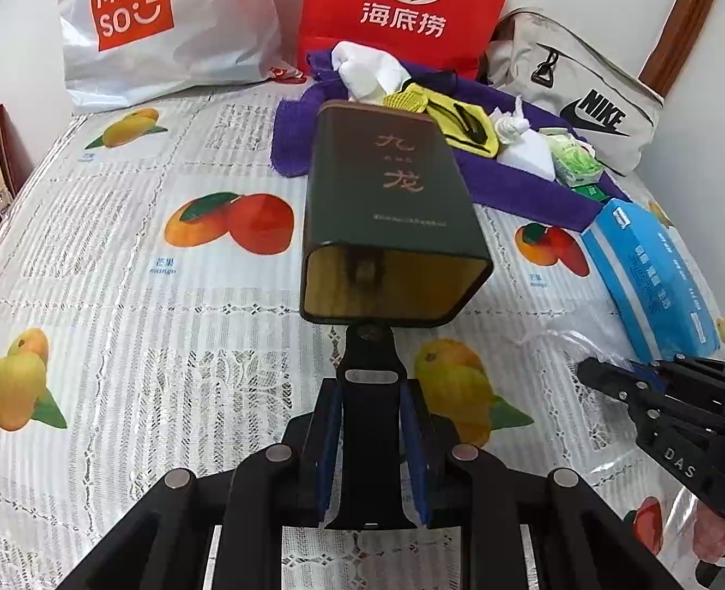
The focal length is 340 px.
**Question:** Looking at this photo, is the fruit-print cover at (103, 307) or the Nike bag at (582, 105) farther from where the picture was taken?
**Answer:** the Nike bag

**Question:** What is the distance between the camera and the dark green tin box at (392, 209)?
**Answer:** approximately 5.2 inches

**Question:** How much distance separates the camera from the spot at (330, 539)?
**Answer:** approximately 4.4 inches

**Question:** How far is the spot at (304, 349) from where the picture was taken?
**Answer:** approximately 6.3 inches

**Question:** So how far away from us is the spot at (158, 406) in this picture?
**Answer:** approximately 5.0 inches

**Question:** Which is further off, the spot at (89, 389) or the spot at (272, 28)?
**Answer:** the spot at (272, 28)

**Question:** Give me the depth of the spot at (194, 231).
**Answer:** approximately 7.2 inches

